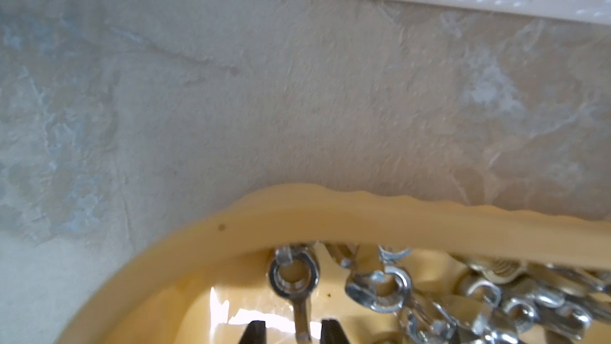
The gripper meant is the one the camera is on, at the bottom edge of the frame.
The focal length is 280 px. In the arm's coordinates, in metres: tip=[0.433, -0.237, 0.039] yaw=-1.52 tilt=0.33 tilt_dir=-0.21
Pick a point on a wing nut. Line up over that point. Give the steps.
Wing nut: at (294, 279)
Spot straight below the gripper: (294, 312)
Offset right in the image: about 0.001 m
Offset up in the image: about 0.012 m
Image right, in the arm's axes = (cos(yaw), sin(yaw)) = (cos(-1.52), sin(-1.52)) = (0.051, -0.999)
Image up, in the arm's axes = (-sin(yaw), cos(yaw)) = (0.999, 0.051)
Move = offset right * image right + offset up * image up = 0.001 * (0.051, -0.999) + 0.012 * (0.999, 0.051) = (0.012, 0.000) m
New position = tip + move = (0.433, -0.237) + (0.012, 0.000) = (0.445, -0.237) m
Distance to move = sqrt(0.012^2 + 0.000^2) = 0.012 m
Lined up to begin with (within 0.02 m)? 0.012 < 0.02, so yes
